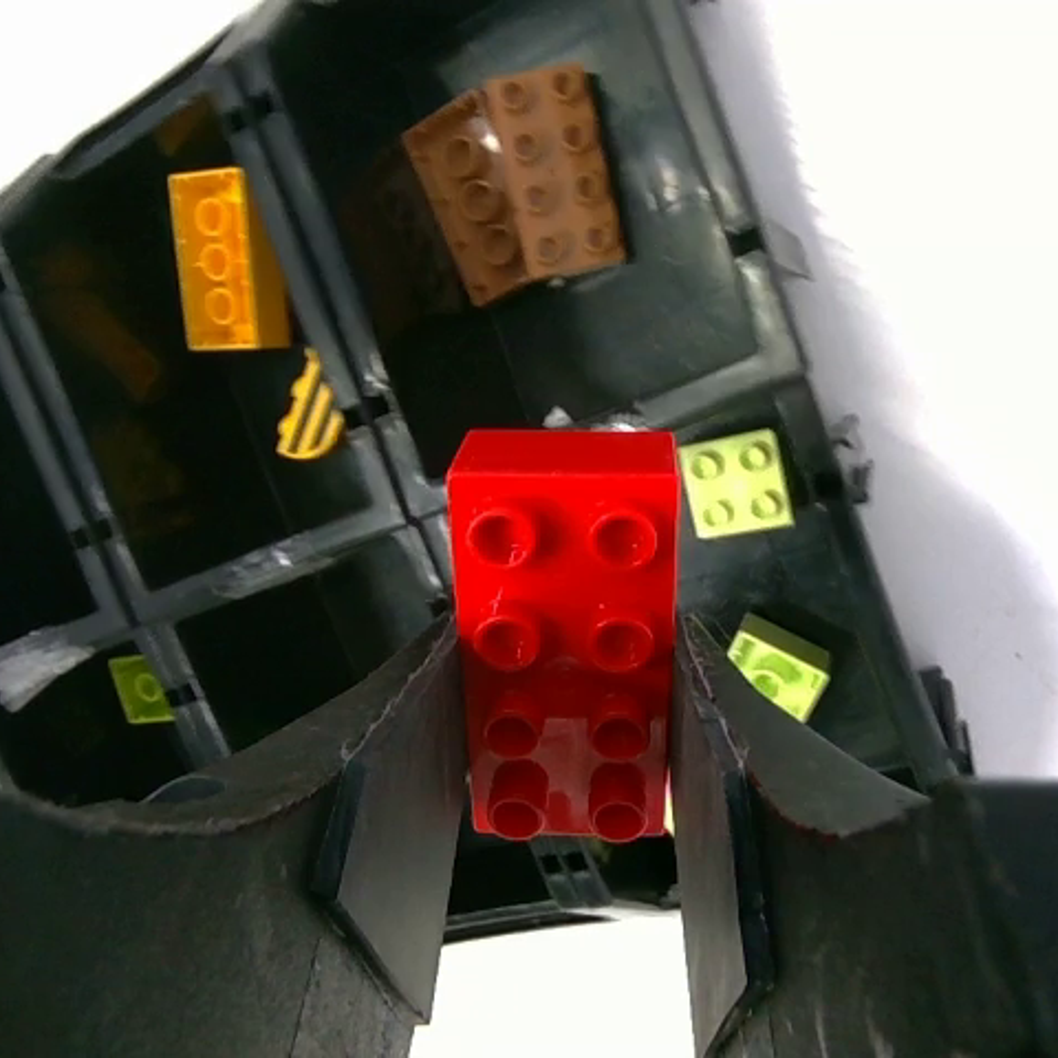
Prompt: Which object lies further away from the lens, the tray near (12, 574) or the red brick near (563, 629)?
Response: the tray

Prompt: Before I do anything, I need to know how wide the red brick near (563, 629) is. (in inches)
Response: approx. 1.3 in

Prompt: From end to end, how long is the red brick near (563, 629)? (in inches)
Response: approx. 2.7 in

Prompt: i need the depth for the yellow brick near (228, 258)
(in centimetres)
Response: approx. 31.6 cm

